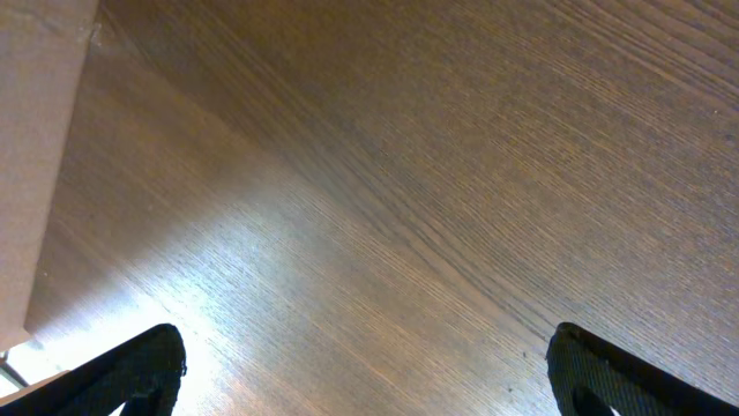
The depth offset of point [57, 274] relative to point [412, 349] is 0.13 meters.
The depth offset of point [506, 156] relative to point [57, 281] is -0.18 meters.
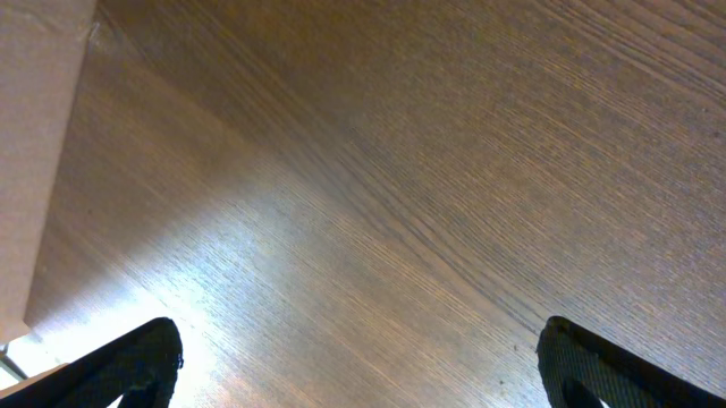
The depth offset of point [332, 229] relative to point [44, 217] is -0.11 meters.
